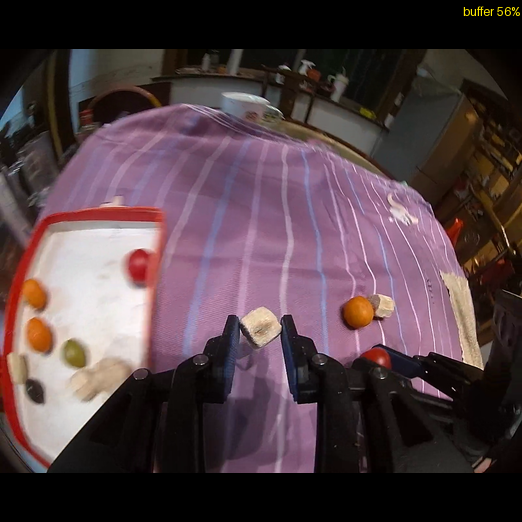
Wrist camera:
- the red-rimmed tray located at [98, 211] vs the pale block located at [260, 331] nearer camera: pale block
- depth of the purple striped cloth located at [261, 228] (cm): 23.9
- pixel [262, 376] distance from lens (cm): 15.5
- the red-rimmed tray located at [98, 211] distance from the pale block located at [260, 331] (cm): 22.4
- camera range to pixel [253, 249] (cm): 22.0
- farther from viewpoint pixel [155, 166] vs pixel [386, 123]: pixel [386, 123]
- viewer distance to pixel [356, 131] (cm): 127.6
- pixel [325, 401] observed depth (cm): 5.4
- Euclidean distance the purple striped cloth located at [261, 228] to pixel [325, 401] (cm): 20.8
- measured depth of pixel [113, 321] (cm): 14.4
